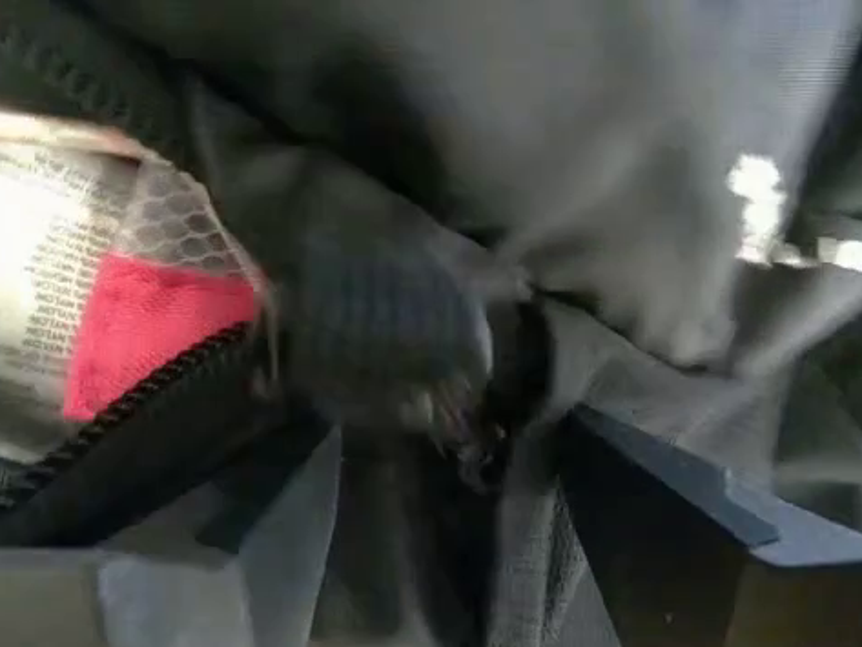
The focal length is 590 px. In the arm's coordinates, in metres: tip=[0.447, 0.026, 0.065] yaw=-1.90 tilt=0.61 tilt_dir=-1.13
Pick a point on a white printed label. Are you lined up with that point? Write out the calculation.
White printed label: at (17, 274)
Spot straight below the gripper: (457, 430)
Gap right in the picture ≈ -0.072 m
Gap up in the picture ≈ 0.026 m
Picture right, in the arm's axes = (cos(yaw), sin(yaw)) = (cos(-1.90), sin(-1.90)) = (-0.323, -0.946)
Picture up, in the arm's axes = (-sin(yaw), cos(yaw)) = (0.946, -0.323)
Move = gap right * picture right + gap up * picture up = -0.072 * (-0.323, -0.946) + 0.026 * (0.946, -0.323) = (0.048, 0.060) m
Goal = tip + move = (0.447, 0.026) + (0.048, 0.060) = (0.495, 0.086) m
Distance to move = sqrt(0.048^2 + 0.060^2) = 0.077 m
Lined up (within 0.02 m)? 0.077 >= 0.02, so no
